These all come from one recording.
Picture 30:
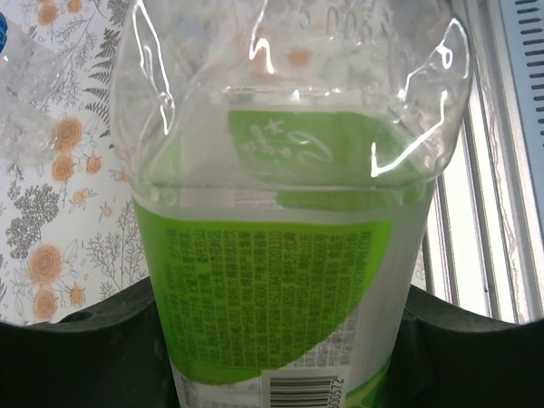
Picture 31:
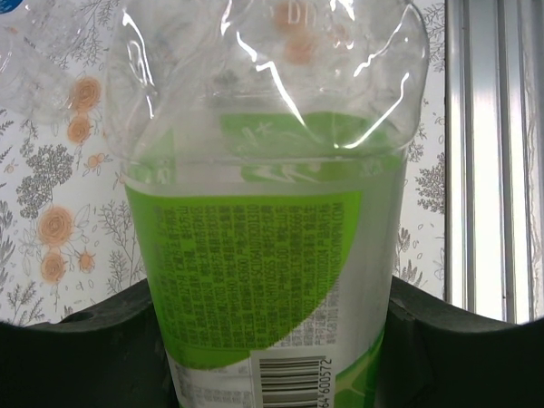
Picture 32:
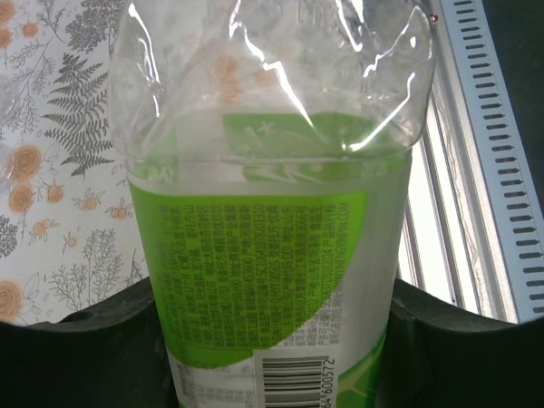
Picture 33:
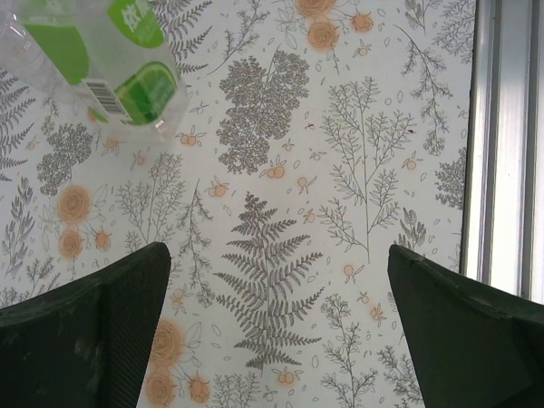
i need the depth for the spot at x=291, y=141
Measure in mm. 336 mm
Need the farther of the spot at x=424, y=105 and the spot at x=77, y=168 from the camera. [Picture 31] The spot at x=77, y=168
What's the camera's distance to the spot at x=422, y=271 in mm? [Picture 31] 297 mm
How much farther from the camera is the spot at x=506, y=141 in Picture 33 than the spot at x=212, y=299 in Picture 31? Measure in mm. 236 mm
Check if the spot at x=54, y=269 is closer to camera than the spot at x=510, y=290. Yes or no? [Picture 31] No
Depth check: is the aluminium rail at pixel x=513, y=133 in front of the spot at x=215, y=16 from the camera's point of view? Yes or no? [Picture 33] Yes
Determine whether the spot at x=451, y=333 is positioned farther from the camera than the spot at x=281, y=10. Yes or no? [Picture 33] No
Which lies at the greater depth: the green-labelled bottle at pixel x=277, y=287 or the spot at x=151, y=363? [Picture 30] The spot at x=151, y=363
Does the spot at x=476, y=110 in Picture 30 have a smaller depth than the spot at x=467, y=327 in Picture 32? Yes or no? No
